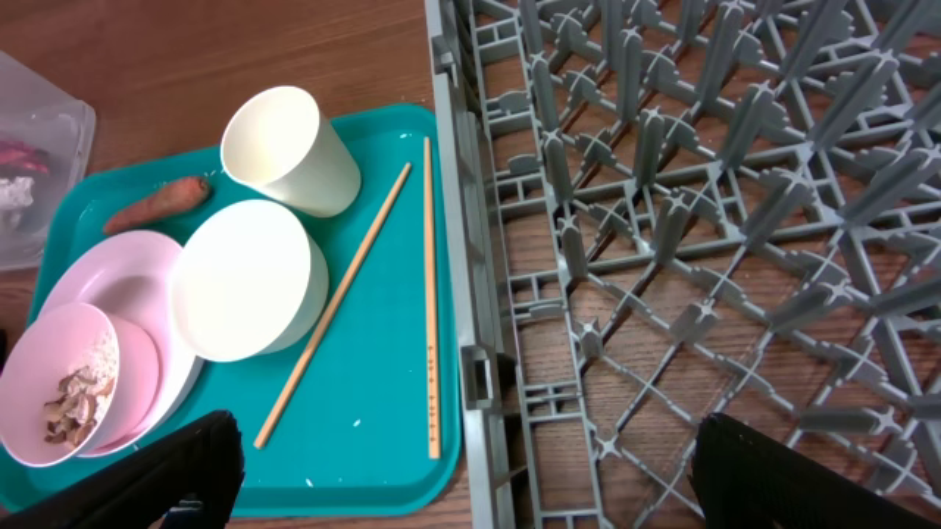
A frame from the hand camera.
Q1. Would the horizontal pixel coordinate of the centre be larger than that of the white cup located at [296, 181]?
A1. yes

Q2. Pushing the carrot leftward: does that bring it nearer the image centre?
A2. no

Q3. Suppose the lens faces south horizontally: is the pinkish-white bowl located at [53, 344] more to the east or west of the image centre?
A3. east

